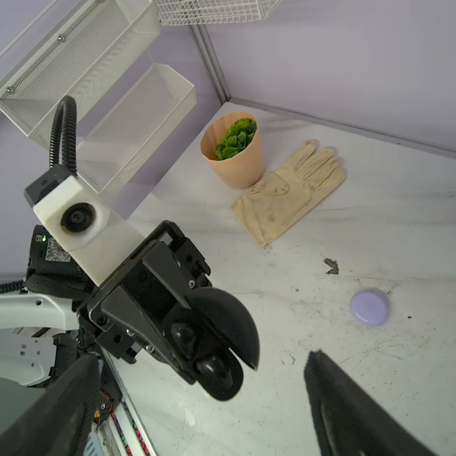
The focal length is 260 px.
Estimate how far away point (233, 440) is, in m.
0.404
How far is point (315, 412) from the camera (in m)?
0.090
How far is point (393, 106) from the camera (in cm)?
49.2
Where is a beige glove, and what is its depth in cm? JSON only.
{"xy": [290, 190], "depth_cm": 56.1}
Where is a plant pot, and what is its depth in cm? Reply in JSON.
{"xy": [239, 170], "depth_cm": 55.7}
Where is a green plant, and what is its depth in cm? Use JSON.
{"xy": [239, 133], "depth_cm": 56.1}
